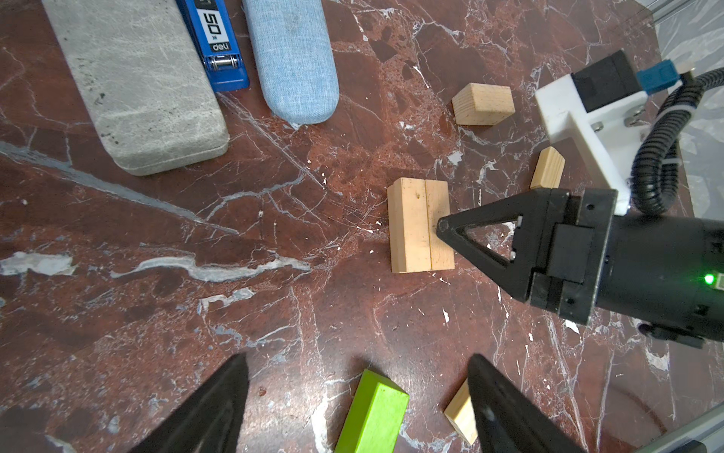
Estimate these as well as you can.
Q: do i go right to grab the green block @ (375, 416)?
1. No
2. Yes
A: 2.
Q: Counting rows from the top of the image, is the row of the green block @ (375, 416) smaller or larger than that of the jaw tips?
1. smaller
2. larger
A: 2.
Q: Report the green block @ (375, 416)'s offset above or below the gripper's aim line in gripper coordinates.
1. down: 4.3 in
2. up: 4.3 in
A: 1.
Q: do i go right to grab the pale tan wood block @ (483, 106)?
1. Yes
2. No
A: 1.
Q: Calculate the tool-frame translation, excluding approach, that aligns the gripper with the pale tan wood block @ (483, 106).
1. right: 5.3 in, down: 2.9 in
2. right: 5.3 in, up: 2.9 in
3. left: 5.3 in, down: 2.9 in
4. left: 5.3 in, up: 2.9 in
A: 2.
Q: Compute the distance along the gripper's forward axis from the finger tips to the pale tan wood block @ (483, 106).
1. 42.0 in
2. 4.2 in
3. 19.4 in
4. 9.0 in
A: 4.
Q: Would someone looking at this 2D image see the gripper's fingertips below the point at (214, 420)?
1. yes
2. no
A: 2.
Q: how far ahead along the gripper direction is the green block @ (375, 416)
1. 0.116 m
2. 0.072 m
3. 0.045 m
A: 3.
